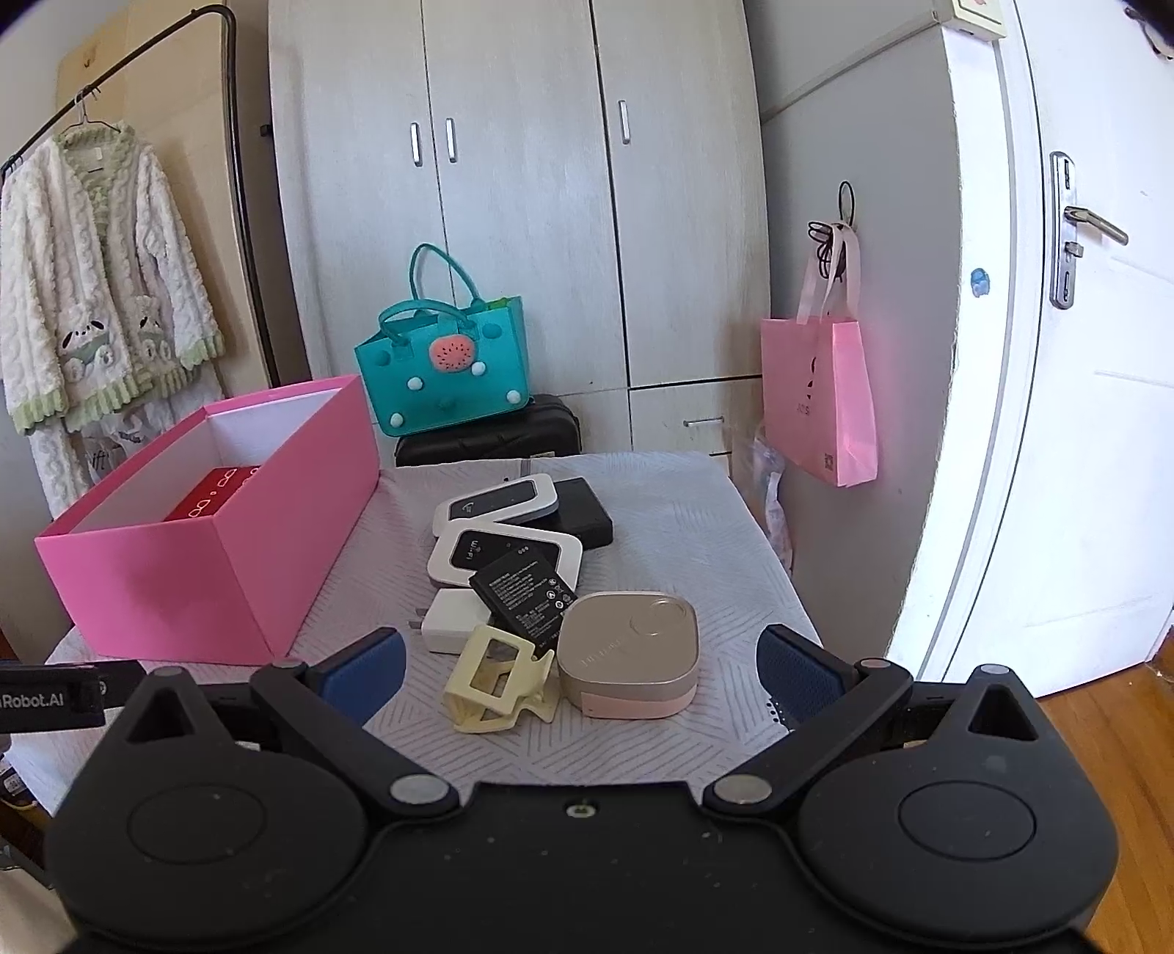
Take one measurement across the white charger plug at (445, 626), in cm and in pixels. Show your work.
Actual size ≈ 4.4 cm
Opposite edges: (426, 648), (475, 594)
Apparent size = √((475 - 426)² + (648 - 594)²) = 73 px
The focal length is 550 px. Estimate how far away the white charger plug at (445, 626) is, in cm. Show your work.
Depth = focal length · actual size / apparent size = 550 · 4.4 / 73 = 33.2 cm
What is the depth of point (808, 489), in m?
1.097
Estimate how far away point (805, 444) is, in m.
0.902
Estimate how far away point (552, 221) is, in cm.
102.5
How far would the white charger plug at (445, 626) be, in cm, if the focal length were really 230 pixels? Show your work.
Depth = focal length · actual size / apparent size = 230 · 4.4 / 73 = 13.9 cm
